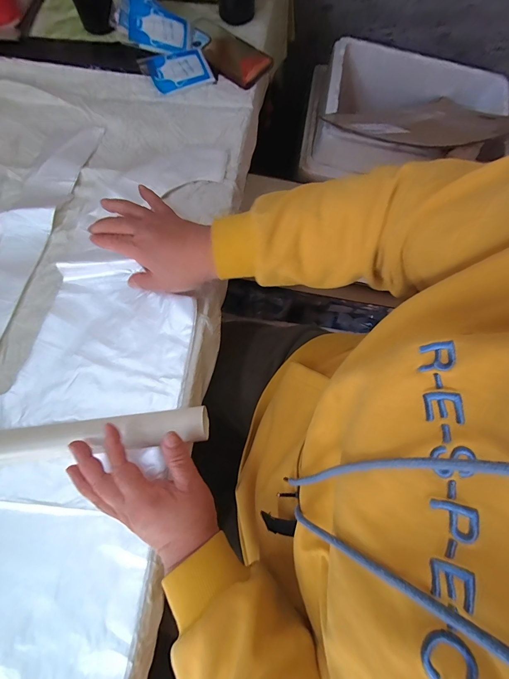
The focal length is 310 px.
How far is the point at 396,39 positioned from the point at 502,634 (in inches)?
41.76

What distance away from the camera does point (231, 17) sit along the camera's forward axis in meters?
0.540

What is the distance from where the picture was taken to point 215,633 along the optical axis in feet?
0.822

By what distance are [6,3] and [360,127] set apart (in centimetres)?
66.1

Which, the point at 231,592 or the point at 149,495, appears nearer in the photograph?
the point at 231,592

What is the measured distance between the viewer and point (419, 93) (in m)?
0.772

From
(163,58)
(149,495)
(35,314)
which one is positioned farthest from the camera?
(163,58)

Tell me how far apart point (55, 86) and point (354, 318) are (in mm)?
780

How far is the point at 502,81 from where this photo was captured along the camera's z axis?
717 millimetres

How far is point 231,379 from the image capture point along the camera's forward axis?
0.519m

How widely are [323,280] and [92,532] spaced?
0.382 m

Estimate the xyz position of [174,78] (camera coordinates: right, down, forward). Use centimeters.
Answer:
(-12.6, -41.2, 49.5)

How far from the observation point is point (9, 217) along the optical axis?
43.6 centimetres

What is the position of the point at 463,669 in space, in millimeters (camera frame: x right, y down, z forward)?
(95, 149, 142)

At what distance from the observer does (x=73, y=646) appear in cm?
32.7

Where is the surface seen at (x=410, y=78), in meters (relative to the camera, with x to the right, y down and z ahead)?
(0.372, -0.619, 0.746)

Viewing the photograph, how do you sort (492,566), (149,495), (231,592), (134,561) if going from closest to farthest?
(492,566)
(231,592)
(149,495)
(134,561)

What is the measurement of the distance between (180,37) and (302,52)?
420 millimetres

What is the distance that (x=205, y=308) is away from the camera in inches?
16.43

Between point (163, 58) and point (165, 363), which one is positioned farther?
point (163, 58)

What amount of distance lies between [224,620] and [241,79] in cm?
68.8

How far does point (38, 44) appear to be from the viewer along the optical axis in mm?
529

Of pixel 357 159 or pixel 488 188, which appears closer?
pixel 488 188
